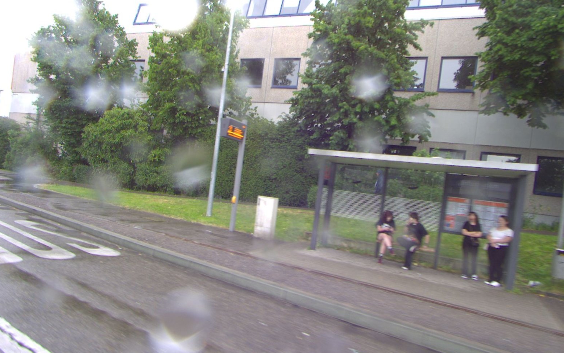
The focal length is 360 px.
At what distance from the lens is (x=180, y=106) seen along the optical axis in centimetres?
1890

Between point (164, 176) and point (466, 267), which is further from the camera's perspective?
point (164, 176)

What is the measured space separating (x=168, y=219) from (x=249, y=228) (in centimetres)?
285

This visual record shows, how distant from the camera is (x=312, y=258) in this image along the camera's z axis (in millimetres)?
8368

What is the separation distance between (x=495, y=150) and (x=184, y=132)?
16099 mm

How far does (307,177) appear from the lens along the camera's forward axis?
16746 millimetres

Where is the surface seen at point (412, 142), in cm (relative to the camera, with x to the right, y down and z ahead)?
(700, -175, 1930)

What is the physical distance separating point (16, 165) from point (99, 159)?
34.0ft

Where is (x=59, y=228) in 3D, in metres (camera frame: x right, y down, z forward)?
(-5.32, 1.20, 8.48)

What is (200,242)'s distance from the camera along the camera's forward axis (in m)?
8.55

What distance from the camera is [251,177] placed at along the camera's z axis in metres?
17.5

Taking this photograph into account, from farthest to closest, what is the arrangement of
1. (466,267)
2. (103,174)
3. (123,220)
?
(103,174) > (123,220) > (466,267)

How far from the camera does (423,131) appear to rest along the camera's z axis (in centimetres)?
1692

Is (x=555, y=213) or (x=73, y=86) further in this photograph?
(x=73, y=86)

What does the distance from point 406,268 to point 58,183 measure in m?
19.3

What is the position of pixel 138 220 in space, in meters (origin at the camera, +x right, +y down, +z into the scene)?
(-4.31, 1.28, 10.68)

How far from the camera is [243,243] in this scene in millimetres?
9042

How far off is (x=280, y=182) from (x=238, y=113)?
7.95m

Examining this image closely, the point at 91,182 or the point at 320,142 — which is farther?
the point at 91,182

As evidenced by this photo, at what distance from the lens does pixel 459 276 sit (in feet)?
27.4

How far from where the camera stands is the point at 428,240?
8618 millimetres

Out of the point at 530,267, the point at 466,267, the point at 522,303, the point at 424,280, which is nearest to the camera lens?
the point at 522,303

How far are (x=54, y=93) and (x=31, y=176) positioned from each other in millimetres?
6019
